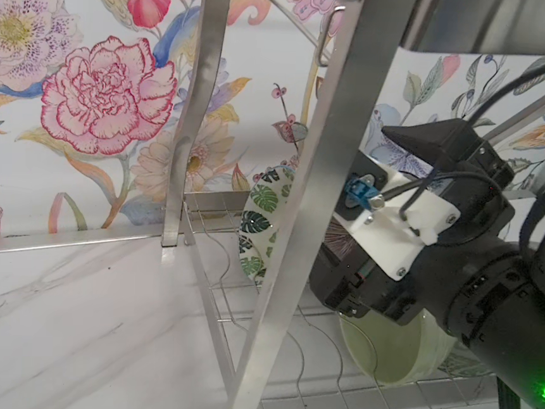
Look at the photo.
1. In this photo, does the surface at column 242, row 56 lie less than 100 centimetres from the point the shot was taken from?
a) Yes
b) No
a
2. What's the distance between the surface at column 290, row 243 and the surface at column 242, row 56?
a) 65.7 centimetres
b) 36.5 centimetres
b
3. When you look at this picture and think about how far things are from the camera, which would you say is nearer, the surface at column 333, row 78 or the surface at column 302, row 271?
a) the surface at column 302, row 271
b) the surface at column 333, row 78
b
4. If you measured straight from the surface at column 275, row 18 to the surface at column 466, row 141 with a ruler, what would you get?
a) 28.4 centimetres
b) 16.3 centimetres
a
